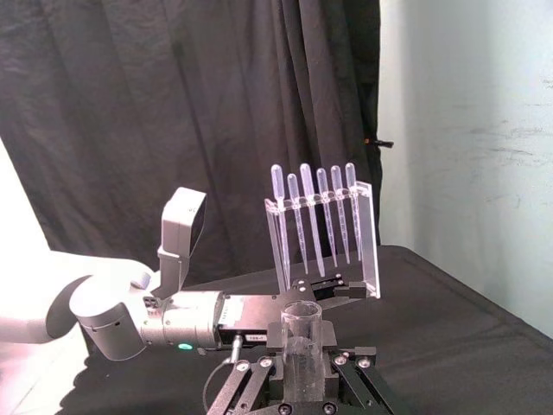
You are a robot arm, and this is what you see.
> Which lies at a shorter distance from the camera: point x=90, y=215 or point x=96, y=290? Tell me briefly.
Point x=96, y=290 is nearer.
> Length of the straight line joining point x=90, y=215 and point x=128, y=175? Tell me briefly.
The distance is about 0.206 m.
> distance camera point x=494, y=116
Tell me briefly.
0.760 m, roughly.
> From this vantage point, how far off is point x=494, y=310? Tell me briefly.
It's roughly 0.473 m from the lens.
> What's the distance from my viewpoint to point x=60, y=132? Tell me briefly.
Its depth is about 1.119 m.
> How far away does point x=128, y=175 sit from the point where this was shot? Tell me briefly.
I'd say 1.158 m.
